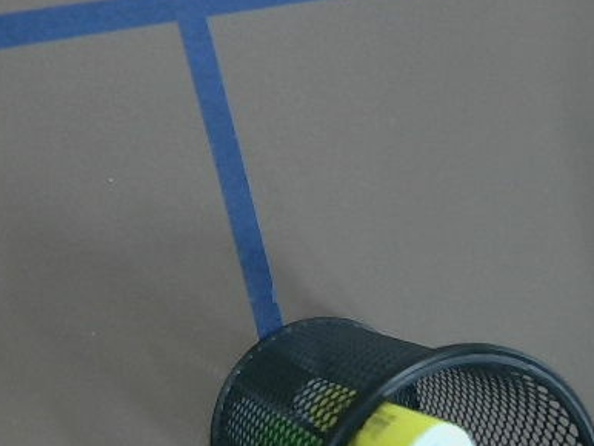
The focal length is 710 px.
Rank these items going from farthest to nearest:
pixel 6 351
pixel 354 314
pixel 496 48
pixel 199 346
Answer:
pixel 496 48 → pixel 354 314 → pixel 199 346 → pixel 6 351

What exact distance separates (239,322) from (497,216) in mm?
115

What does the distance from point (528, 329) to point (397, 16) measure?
137 mm

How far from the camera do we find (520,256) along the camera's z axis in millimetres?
293

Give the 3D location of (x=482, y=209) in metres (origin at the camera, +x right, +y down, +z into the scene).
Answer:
(0.075, -0.005, 0.286)

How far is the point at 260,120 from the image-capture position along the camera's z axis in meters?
0.254

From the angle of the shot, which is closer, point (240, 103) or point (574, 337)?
point (240, 103)

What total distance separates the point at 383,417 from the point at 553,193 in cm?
17.6

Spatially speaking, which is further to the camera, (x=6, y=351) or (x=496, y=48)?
(x=496, y=48)

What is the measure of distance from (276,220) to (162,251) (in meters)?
0.042

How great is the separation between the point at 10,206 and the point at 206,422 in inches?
3.77

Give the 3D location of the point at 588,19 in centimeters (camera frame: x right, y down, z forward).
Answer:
(12.3, -8.6, 30.5)

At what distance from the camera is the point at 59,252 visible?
0.755 feet

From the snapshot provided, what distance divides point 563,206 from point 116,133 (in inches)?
7.25

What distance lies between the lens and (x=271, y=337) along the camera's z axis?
0.826 ft

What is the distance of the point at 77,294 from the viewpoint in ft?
0.761

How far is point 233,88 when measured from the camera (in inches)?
9.88

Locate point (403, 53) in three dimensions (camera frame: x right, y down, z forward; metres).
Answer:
(0.041, -0.064, 0.274)

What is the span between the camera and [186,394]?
0.244 metres

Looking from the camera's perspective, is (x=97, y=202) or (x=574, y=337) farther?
(x=574, y=337)

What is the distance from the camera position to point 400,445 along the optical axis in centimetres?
13.5

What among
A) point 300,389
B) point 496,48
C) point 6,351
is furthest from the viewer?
point 496,48

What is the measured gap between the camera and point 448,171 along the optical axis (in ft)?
0.921
